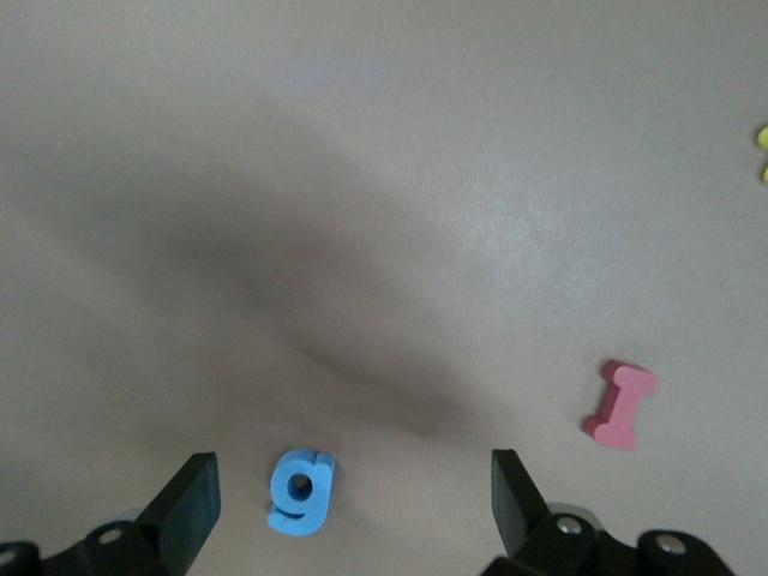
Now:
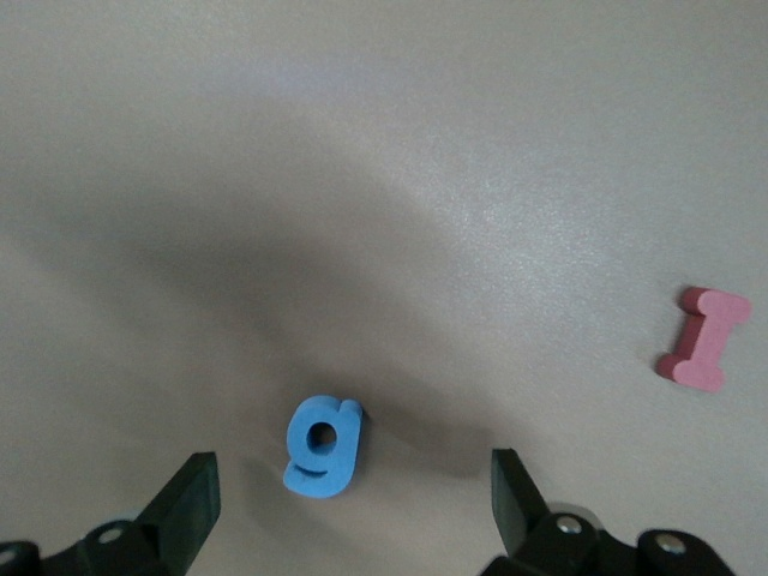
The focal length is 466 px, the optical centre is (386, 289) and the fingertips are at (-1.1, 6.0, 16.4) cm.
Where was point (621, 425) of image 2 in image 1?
[553, 474]
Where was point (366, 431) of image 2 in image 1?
[338, 479]
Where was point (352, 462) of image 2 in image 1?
[325, 507]
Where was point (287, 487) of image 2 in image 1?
[270, 526]
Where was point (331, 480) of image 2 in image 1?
[308, 521]
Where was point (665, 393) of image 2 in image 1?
[588, 449]
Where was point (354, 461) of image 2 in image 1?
[327, 506]
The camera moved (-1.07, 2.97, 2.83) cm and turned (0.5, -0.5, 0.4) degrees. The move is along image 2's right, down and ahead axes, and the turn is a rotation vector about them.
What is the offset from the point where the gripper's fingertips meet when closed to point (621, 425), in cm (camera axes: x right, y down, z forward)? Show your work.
Match in image 1: (553, 474)
Lens distortion: small
Corrected for the turn = (553, 474) rotated by (-0.5, 0.5, -0.4) degrees = (560, 478)
Disparity in x = 560 - 621 = -61 px
Pixels from centre = 560 - 386 = 174 px
Depth = (focal length × move right - pixels from centre × move ahead) / disparity = (466 × (-1.07) - 174 × 2.83) / (-61) = (-498.62 - 492.42) / (-61) = -991.04 / (-61) = 16.2 cm
Right of the camera = (x - centre x) × depth / focal length = (621 - 386) × 16.2 / 466 = 8.2 cm
Down from the camera = (y - centre y) × depth / focal length = (425 - 289) × 16.2 / 466 = 4.7 cm
Offset = (right, down, depth) - fingertips = (8.2, 4.7, 16.2) - (-1.1, 6.0, 16.4) = (9.3, -1.3, -0.2) cm
Between the fingers? no
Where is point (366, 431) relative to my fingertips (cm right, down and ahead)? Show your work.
Match in image 1: (338, 479)
Lens distortion: small
Corrected for the turn = (338, 479) rotated by (-0.5, 0.5, -0.4) degrees = (343, 484)
Disparity in y = 484 - 431 = 53 px
Pixels from centre = 484 - 289 = 195 px
Depth = (focal length × move down - pixels from centre × move ahead) / disparity = (466 × 2.97 - 195 × 2.83) / 53 = (1384.02 - 551.85) / 53 = 832.17 / 53 = 15.7 cm
Right of the camera = (x - centre x) × depth / focal length = (366 - 386) × 15.7 / 466 = -0.7 cm
Down from the camera = (y - centre y) × depth / focal length = (431 - 289) × 15.7 / 466 = 4.8 cm
Offset = (right, down, depth) - fingertips = (-0.7, 4.8, 15.7) - (-1.1, 6.0, 16.4) = (0.4, -1.2, -0.7) cm
Between the fingers? maybe
